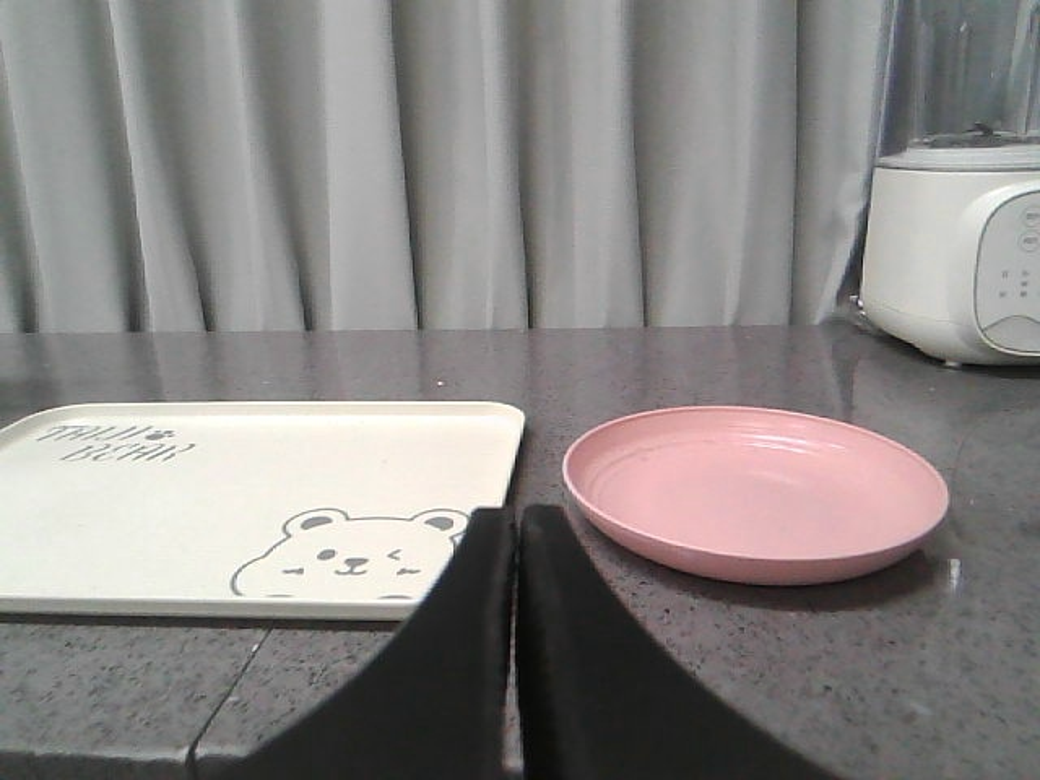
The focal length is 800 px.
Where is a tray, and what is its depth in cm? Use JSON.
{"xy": [236, 511], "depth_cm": 46.4}
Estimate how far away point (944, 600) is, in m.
0.363
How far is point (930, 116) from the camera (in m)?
0.758
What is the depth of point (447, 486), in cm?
48.3
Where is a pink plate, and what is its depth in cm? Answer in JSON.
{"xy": [738, 494], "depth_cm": 45.4}
